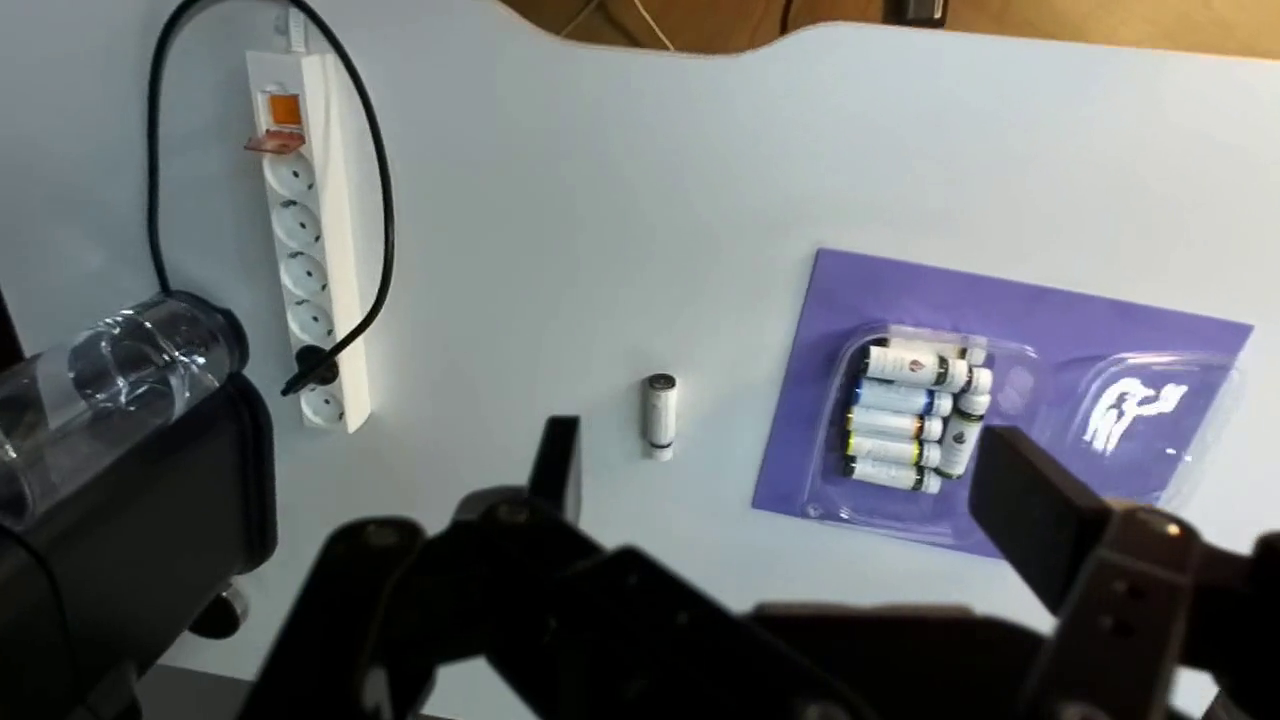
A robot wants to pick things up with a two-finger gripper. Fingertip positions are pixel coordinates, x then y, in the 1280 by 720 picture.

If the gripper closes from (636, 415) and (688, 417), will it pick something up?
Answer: Yes

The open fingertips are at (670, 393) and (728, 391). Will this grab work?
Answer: No

